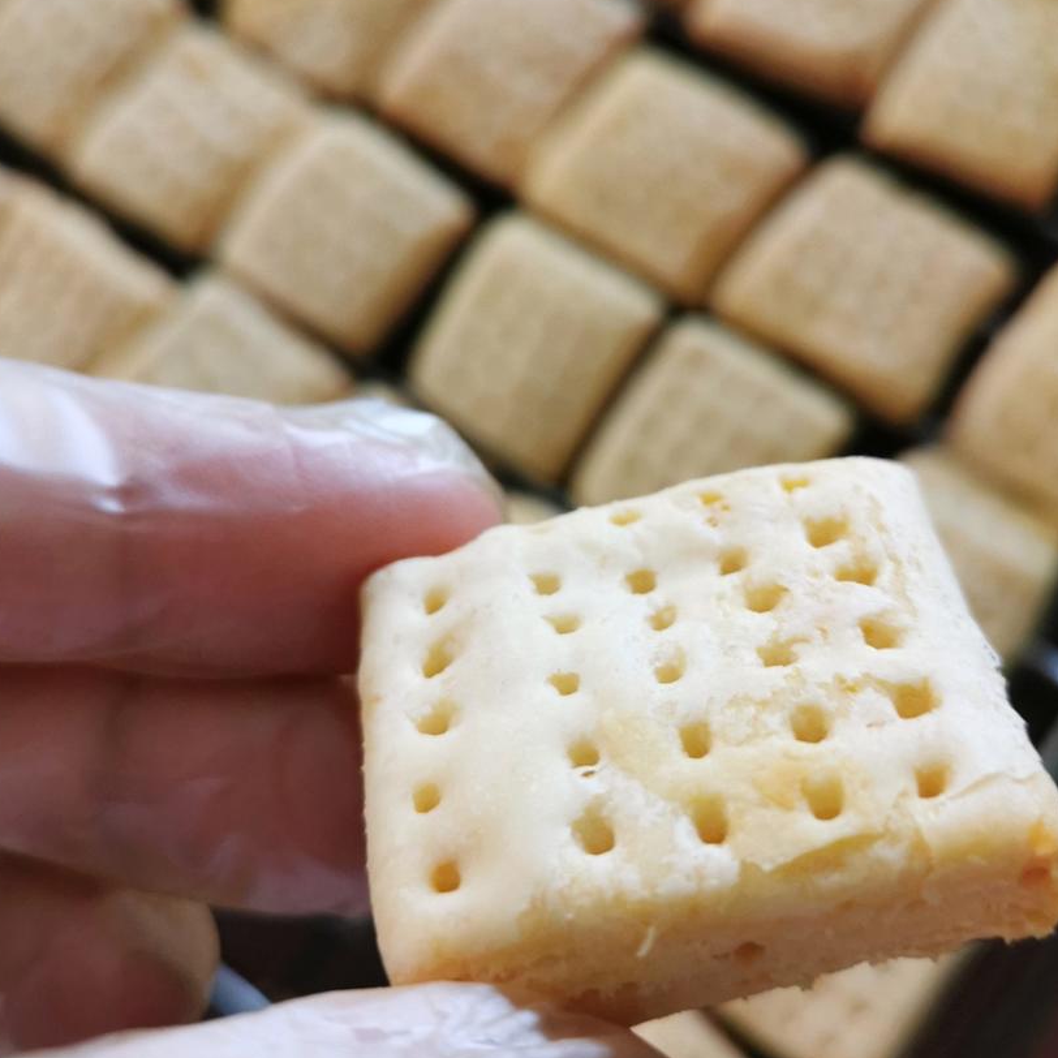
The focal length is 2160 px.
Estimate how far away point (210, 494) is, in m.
0.152
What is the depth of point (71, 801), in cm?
15.9
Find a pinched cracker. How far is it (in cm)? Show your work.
Pixel: (697, 752)
Endpoints: (365, 764), (1023, 735)
Span in pixels = sqrt((1023 - 365)^2 + (764 - 735)^2) = 659 px
Actual span: about 3.8 cm
Distance = focal length * actual span / span in pixels = 2160 * 3.8 / 659 = 12.5 cm
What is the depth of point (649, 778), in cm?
12.2
